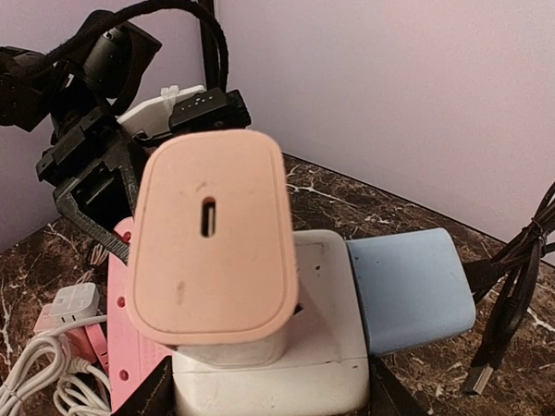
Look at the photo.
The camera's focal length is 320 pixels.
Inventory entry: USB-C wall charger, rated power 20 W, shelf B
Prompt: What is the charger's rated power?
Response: 20 W

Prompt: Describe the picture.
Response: Several colorful chargers and adapters, white and black cables, and black robot-like hardware are seen close up on a dark marbled surface by a pale wall.

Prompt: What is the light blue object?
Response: It looks like a charger or power adapter plugged in at the side of a white block.

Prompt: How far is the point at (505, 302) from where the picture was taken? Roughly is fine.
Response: 4 inches.

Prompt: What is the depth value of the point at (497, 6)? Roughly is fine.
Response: 13 inches.

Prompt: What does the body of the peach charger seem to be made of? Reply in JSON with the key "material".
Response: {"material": "plastic"}

